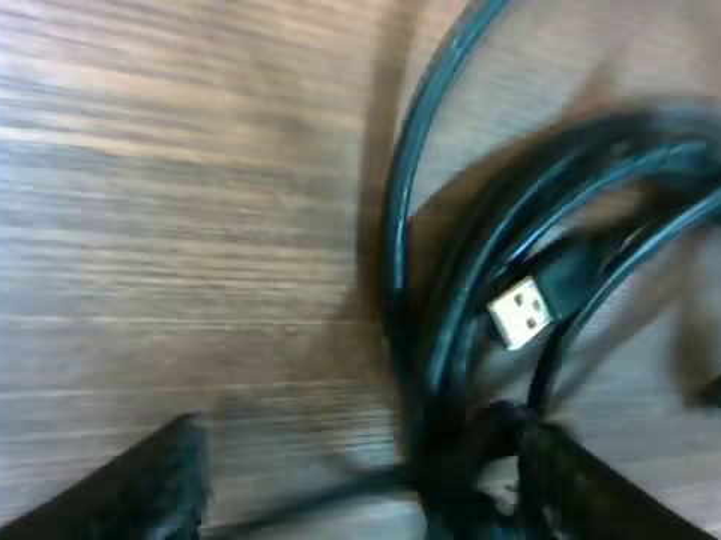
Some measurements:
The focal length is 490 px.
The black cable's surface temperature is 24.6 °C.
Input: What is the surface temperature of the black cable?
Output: 24.6 °C
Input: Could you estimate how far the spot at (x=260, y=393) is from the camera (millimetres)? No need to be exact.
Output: About 110 millimeters
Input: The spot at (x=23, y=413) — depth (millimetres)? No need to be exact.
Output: About 93 millimeters
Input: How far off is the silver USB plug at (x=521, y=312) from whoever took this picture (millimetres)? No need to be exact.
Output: About 112 millimeters
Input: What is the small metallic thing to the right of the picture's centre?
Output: A USB plug
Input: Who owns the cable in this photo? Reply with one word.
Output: Unknown
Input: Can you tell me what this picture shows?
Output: A bundled black cable with a silver USB plug lies on a wood-grain surface, with blurry dark gripper fingers at the bottom edge.
